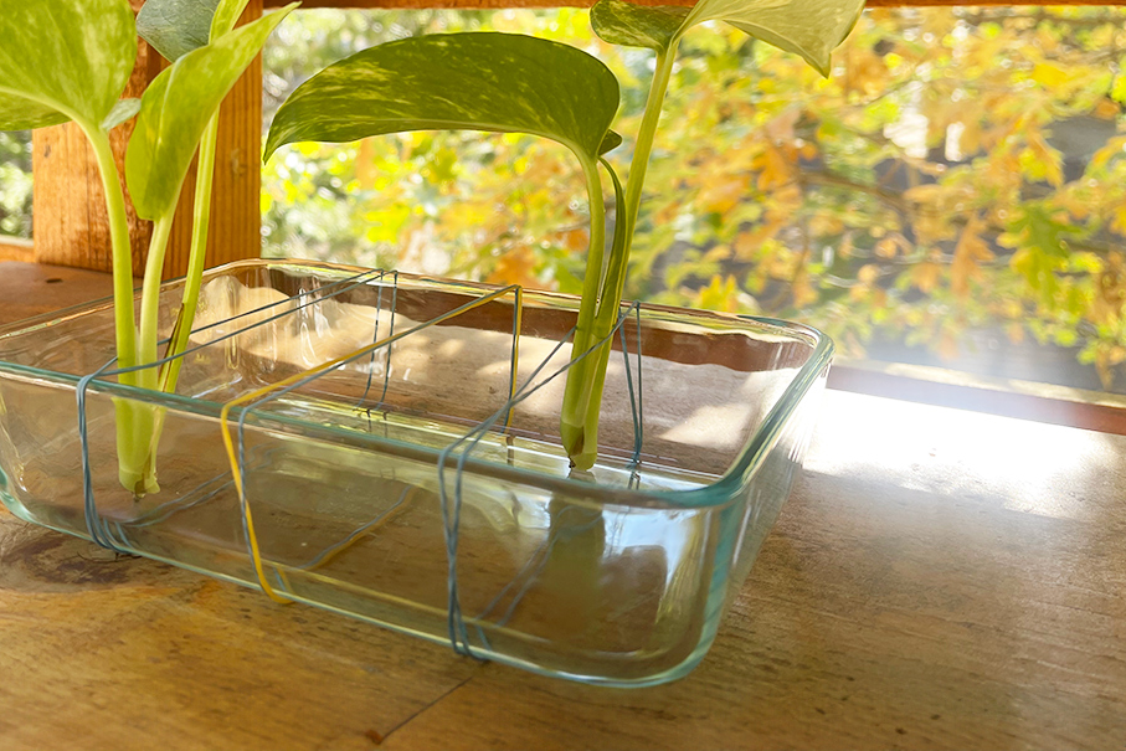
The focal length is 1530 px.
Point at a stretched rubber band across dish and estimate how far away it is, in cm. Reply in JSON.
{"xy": [313, 375], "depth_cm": 36.0}
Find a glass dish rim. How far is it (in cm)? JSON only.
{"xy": [488, 467], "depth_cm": 31.4}
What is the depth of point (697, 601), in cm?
31.1
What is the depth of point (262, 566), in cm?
35.9
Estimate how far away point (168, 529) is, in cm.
37.5
